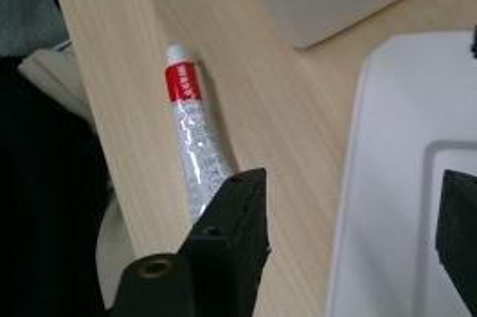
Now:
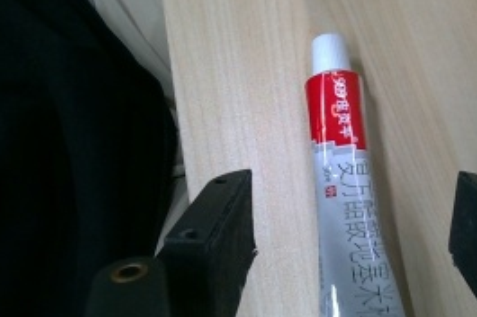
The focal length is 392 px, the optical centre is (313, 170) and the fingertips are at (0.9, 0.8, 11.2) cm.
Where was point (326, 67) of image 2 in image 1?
[175, 61]
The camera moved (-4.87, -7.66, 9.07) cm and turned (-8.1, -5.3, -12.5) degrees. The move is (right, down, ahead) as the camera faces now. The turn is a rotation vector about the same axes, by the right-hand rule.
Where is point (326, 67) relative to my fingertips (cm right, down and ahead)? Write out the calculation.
Match in image 1: (175, 61)
Lens distortion: small
Without the rotation = (175, 61) rotated by (8.1, 5.3, 12.5) degrees = (241, -22)
Disparity in y = -22 - 67 = -89 px
Pixels from centre = -22 - 170 = -192 px
Depth = (focal length * move down - pixels from centre * move ahead) / disparity = (392 * (-7.66) - (-192) * 9.07) / (-89) = (-3002.72 - (-1741.44)) / (-89) = -1261.28 / (-89) = 14.2 cm
Right of the camera = (x - centre x) * depth / focal length = (326 - 313) * 14.2 / 392 = 0.5 cm
Down from the camera = (y - centre y) * depth / focal length = (67 - 170) * 14.2 / 392 = -3.7 cm
From the fingertips = (right, down, depth) - fingertips = (0.5, -3.7, 14.2) - (0.9, 0.8, 11.2) = (-0.4, -4.5, 3.0) cm
Between the fingers? no
